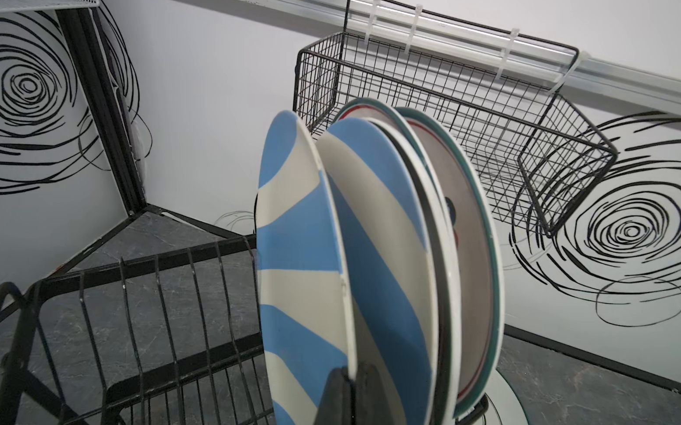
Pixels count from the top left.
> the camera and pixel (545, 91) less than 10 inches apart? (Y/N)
N
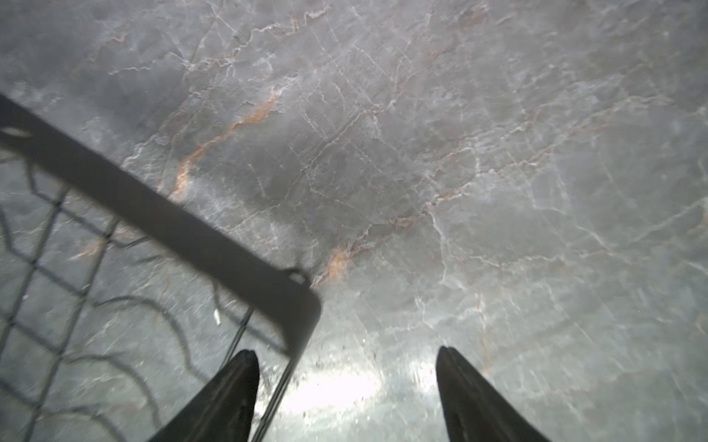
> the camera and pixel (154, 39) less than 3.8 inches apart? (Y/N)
N
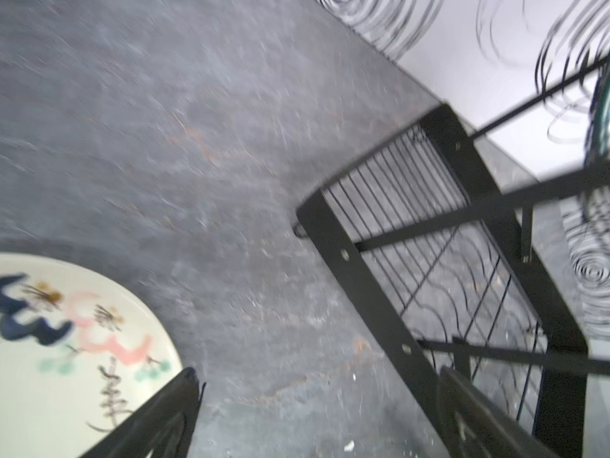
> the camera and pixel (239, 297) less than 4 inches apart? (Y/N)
N
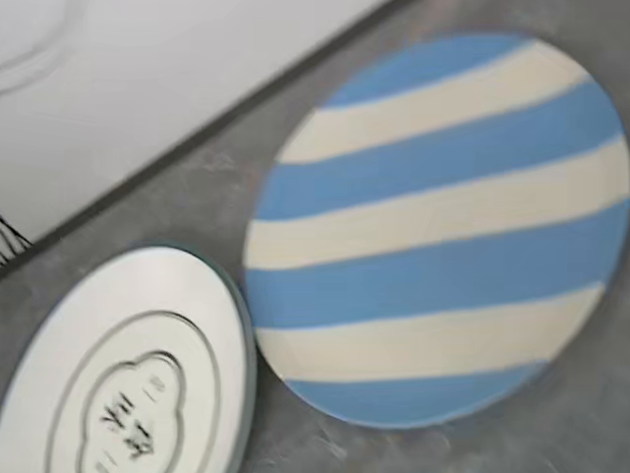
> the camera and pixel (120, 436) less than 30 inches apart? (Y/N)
Y
